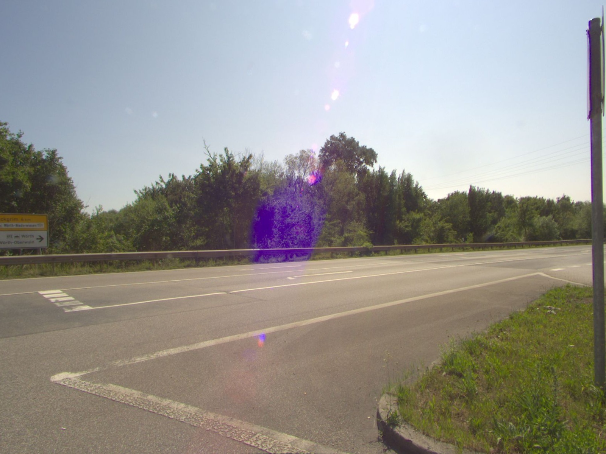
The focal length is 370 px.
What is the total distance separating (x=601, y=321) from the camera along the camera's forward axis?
6.16 m

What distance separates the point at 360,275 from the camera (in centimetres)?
1457

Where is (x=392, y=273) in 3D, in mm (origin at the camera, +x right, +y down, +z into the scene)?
(3652, 1843, 15444)

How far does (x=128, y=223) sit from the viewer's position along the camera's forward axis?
1514 inches

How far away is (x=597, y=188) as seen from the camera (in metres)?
3.28

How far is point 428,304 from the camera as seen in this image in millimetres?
8377

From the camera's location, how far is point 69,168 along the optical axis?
70.5ft

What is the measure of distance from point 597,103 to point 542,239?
66.0 meters

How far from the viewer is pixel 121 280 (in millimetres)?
12386

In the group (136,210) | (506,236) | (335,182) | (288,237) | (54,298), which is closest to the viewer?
(54,298)

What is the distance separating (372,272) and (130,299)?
10.4 m

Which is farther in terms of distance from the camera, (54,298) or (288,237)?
(288,237)

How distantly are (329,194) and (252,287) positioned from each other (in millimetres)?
50576

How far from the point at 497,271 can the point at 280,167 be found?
45.1 meters

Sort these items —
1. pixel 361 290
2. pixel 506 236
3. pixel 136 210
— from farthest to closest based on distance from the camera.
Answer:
pixel 506 236, pixel 136 210, pixel 361 290

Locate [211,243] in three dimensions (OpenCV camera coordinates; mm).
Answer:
(-6562, 1134, 26224)

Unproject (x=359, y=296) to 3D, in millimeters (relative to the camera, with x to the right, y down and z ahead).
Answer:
(1425, 1699, 9459)

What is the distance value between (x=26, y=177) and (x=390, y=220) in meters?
44.5

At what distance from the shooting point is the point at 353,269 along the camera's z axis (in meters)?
17.4

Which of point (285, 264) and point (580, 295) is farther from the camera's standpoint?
point (285, 264)

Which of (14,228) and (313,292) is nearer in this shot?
(313,292)

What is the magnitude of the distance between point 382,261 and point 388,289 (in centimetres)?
1181

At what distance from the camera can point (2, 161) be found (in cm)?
1675
